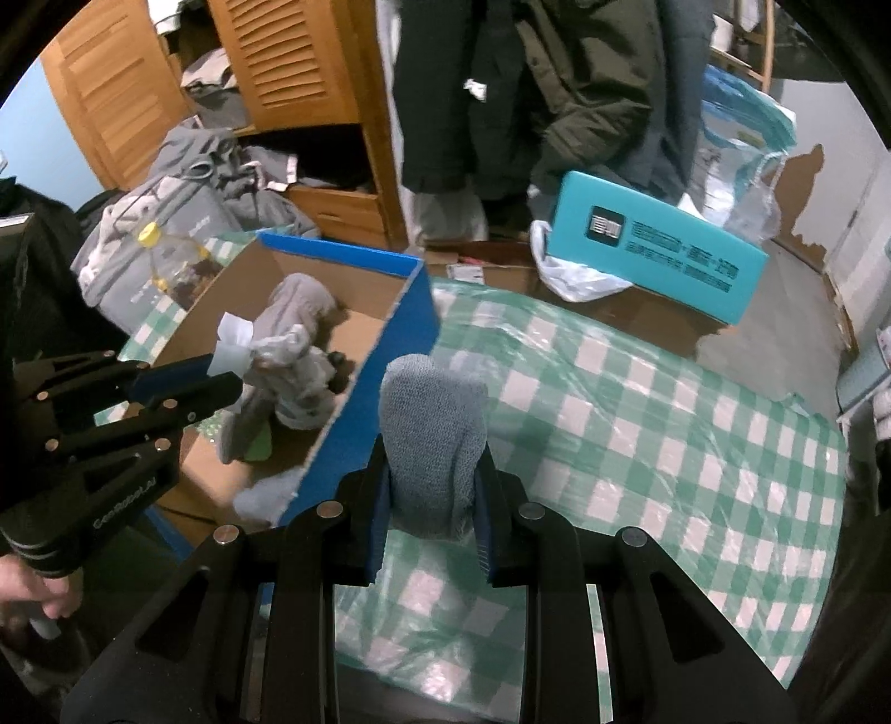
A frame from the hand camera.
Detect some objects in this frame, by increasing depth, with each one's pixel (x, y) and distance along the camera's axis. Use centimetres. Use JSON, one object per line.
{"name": "plastic bottle", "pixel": [182, 268], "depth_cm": 31.1}
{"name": "blue cardboard box", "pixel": [385, 298], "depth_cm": 34.5}
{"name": "teal box", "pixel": [647, 242], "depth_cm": 39.0}
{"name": "white plastic bag", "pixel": [572, 282], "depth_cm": 46.5}

